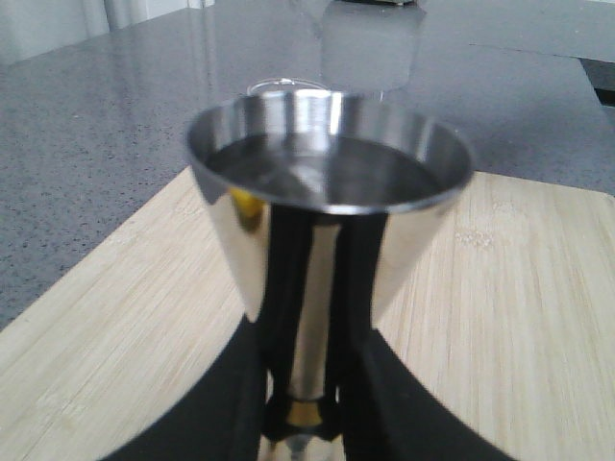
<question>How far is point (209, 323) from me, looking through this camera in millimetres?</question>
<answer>around 210 millimetres</answer>
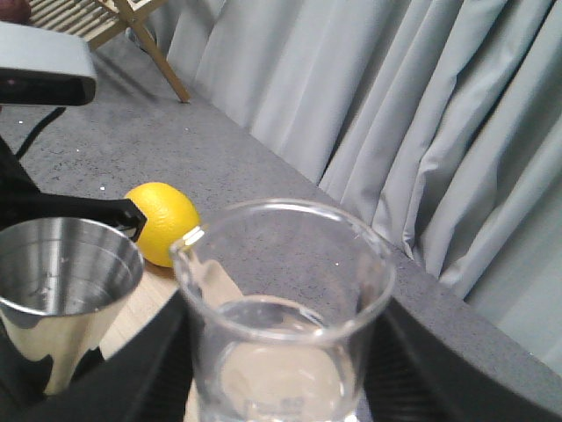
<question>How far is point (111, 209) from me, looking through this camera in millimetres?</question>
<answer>around 228 millimetres</answer>
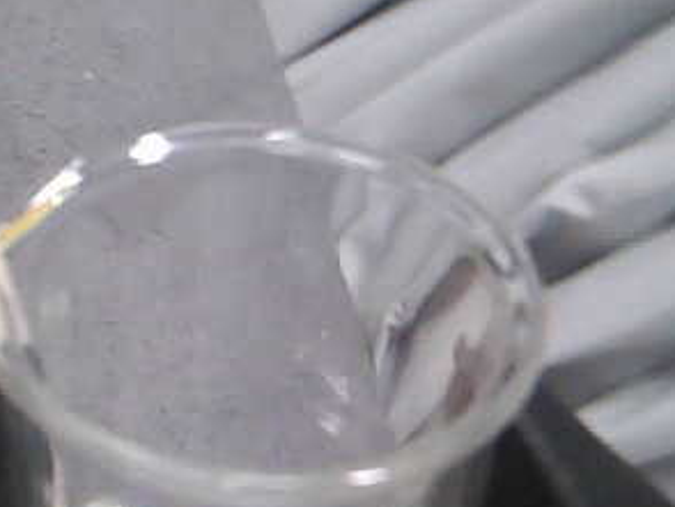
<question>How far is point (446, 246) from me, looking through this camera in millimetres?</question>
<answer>around 108 millimetres</answer>
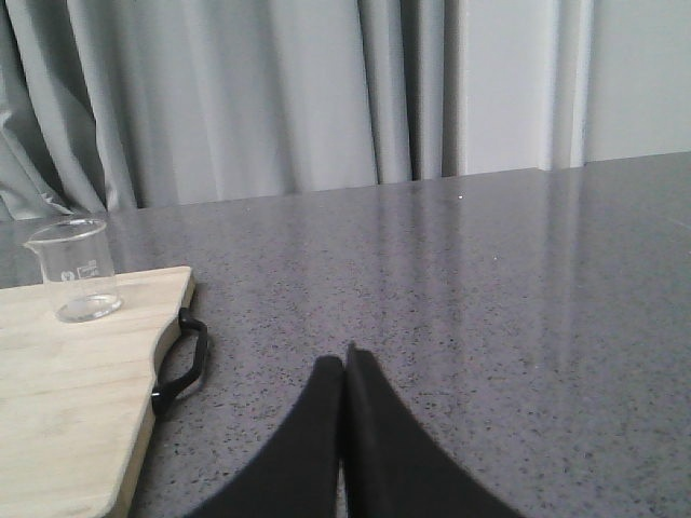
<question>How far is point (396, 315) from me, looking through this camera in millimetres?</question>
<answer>around 379 millimetres</answer>
